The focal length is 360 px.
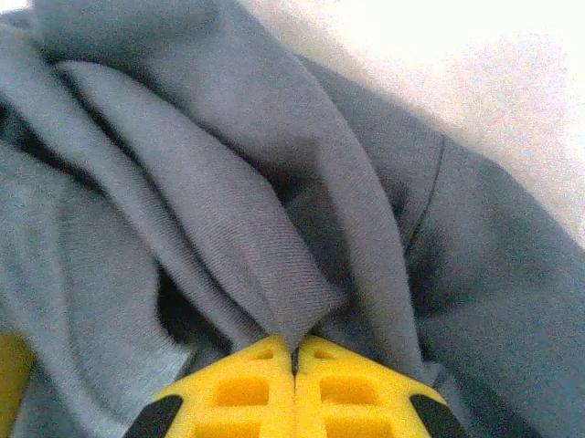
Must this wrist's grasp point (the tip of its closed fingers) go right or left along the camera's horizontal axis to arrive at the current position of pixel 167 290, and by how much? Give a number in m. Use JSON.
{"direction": "left", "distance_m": 0.038}

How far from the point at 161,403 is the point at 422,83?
0.334 ft

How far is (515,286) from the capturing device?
0.300 feet

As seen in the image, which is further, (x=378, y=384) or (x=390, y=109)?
(x=390, y=109)

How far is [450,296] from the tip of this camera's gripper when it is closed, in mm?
45

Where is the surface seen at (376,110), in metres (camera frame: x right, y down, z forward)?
(0.025, -0.031, 0.101)

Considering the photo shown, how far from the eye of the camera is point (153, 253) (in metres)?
0.107

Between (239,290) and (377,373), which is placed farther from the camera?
(239,290)

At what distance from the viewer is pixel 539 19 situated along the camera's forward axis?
86 mm

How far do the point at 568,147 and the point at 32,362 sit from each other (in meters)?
0.177

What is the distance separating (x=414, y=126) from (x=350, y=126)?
1.8cm

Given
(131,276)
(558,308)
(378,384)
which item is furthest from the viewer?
(131,276)

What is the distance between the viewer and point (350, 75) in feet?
0.364

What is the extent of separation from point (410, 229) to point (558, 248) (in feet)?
0.115

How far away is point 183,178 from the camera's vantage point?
9.4 centimetres

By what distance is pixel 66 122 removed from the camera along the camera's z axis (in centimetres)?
10.4

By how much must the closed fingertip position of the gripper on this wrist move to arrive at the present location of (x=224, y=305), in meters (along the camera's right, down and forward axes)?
(-0.019, -0.012, 0.003)

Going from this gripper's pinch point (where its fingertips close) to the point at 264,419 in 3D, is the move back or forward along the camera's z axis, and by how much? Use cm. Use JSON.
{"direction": "back", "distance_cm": 3.5}

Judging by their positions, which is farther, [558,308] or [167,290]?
[167,290]

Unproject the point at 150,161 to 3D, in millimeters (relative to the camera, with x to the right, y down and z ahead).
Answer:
(-38, -16, 99)

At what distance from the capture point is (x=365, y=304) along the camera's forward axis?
0.300 feet

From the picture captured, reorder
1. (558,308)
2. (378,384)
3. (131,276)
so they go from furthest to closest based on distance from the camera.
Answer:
(131,276)
(558,308)
(378,384)

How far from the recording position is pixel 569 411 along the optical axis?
86mm

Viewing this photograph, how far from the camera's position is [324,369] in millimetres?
73

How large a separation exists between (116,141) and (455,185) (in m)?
0.098

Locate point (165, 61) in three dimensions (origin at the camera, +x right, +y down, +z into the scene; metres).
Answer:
(-0.037, -0.048, 0.107)

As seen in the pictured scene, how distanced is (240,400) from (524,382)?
71mm
